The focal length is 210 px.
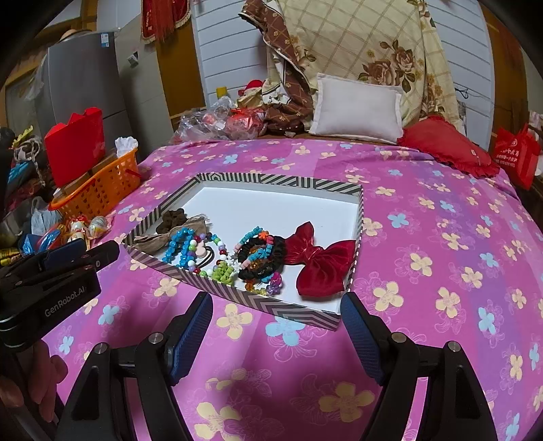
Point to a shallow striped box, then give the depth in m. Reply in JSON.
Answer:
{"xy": [268, 179], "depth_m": 0.360}

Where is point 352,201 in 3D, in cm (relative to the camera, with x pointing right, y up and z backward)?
(13.0, 6.5, -32.1)

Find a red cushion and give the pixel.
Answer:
(445, 142)

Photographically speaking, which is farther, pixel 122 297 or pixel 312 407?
pixel 122 297

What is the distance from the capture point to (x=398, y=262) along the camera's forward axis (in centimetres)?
22.9

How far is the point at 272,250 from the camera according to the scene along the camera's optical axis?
0.791 ft

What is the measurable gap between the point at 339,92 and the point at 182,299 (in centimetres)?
99.4

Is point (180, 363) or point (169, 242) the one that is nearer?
point (180, 363)

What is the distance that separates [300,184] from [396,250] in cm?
18.8

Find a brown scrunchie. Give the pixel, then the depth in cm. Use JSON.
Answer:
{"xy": [174, 217], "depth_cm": 33.0}

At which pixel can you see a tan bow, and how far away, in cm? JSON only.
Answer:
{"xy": [163, 242], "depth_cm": 27.8}

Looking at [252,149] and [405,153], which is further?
[252,149]

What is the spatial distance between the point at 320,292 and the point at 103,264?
19.4cm

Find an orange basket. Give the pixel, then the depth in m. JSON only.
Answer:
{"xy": [98, 190], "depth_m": 0.398}

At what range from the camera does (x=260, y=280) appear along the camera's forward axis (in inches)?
9.14

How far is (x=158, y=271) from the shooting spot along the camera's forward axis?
0.259 meters

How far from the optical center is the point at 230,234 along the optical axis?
0.301 m

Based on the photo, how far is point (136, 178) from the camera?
519 mm

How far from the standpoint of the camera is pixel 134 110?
1166 millimetres

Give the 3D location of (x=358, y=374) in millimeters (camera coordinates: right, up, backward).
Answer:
(74, -116, -144)

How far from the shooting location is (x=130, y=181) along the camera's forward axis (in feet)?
1.635

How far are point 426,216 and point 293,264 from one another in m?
0.251

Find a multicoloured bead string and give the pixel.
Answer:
(217, 251)
